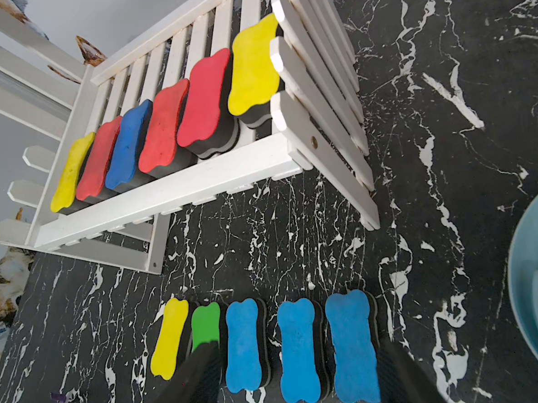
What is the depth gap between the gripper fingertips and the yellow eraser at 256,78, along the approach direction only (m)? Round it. Around 0.13 m to go.
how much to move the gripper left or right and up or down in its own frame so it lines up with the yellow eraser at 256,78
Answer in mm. You'd move 28 mm to the left and 58 mm up.
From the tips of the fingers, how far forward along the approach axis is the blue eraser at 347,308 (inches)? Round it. About 4 in, forward only.
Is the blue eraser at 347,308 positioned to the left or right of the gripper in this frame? Right!
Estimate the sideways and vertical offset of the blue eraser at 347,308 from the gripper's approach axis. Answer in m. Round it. Aligning the claw with the blue eraser at 347,308 in the end effector's frame takes 0.04 m to the right and 0.10 m down.
